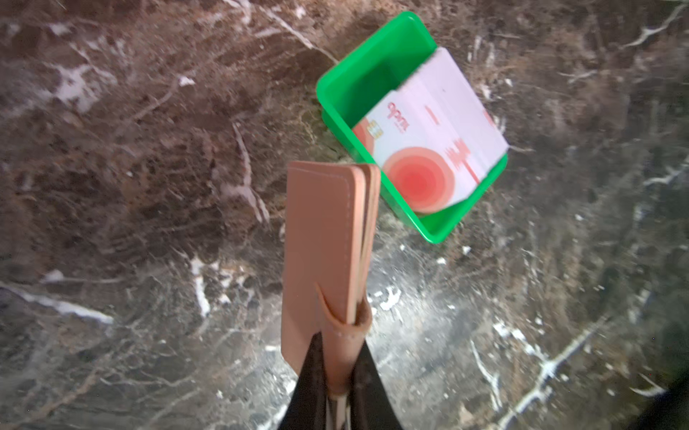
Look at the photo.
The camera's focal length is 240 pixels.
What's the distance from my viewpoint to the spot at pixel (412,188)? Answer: around 17.5 cm
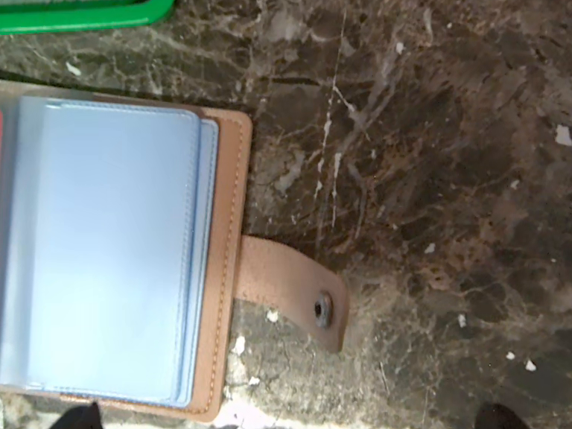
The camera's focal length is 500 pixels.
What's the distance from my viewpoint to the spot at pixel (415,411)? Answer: around 19.5 cm
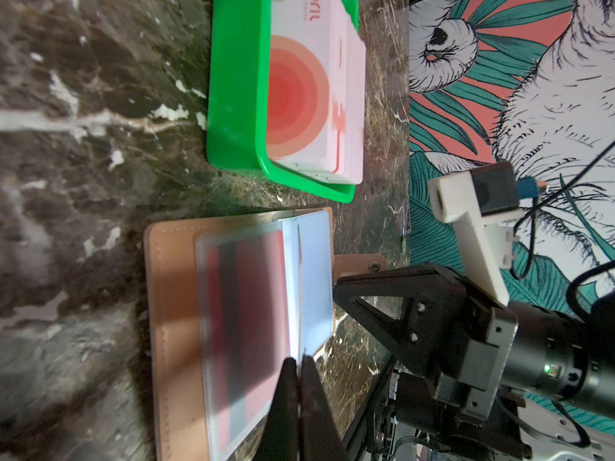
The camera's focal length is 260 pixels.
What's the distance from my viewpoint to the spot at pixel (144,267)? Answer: around 9.2 cm
